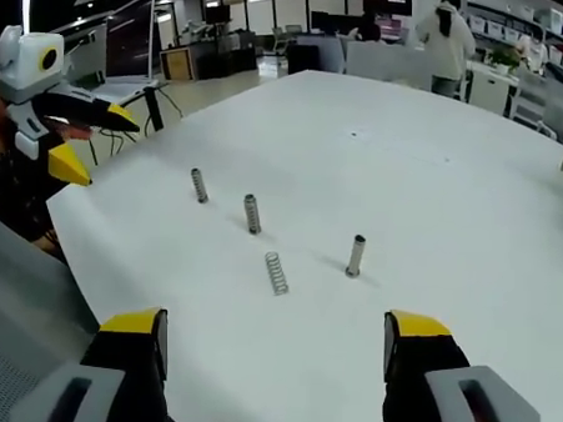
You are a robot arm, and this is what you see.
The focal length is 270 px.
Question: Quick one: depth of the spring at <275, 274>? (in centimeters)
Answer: 29.8cm

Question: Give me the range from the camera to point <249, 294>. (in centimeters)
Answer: 28.0cm

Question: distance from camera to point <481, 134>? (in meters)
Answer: 0.579m

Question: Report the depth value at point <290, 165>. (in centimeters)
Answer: 47.6cm

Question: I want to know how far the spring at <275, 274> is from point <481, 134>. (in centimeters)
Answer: 70.9cm

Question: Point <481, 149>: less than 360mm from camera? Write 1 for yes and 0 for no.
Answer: 0

